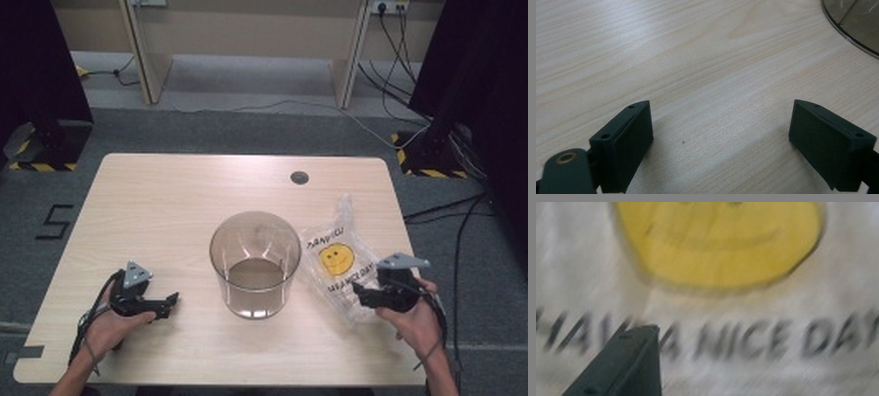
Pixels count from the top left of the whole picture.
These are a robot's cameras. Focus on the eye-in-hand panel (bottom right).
- need distance point [755, 225] to the bag at [717, 287]
Measure in cm. Return JSON.
- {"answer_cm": 3.7}
- What's the distance to point [832, 366] from the camera position? Measure in cm. Return JSON.
- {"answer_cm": 14.4}
- From the camera, how far is the bag at [717, 287]? Measure in cm. Return JSON.
- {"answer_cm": 16.2}
- What depth does the camera see point [802, 320] at? Measure in cm. Return JSON.
- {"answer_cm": 15.3}
- Report the depth value at point [782, 384]. Measure in cm. Return JSON.
- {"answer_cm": 14.2}
- 30 cm — is point [552, 319] closer than that to the camera? Return JSON.
- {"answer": true}
